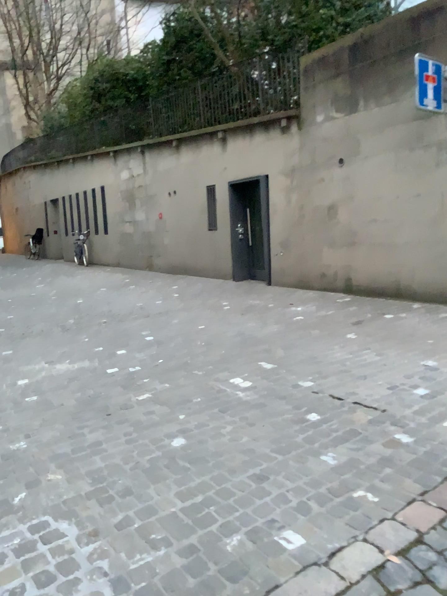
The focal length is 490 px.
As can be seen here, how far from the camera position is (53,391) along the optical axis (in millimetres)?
4000

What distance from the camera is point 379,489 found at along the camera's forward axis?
88.1 inches

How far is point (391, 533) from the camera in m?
1.94

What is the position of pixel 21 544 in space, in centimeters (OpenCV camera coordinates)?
(-84, 106, 206)

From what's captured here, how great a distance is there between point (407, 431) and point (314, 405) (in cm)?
64

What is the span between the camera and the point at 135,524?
2123 millimetres

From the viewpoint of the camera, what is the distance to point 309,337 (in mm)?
4809

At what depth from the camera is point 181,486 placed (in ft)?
7.82

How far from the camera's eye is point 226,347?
15.7 feet

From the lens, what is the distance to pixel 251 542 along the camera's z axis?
1.94 meters

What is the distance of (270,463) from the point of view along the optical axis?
100 inches

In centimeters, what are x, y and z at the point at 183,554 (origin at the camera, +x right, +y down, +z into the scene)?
(-15, 102, 191)

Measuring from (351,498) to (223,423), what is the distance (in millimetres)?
1053

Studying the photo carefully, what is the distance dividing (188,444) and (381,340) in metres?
2.40

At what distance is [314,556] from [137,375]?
2.62 meters

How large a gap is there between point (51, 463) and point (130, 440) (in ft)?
1.50

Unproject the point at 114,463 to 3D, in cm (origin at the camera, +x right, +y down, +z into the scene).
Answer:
(-59, 94, 268)
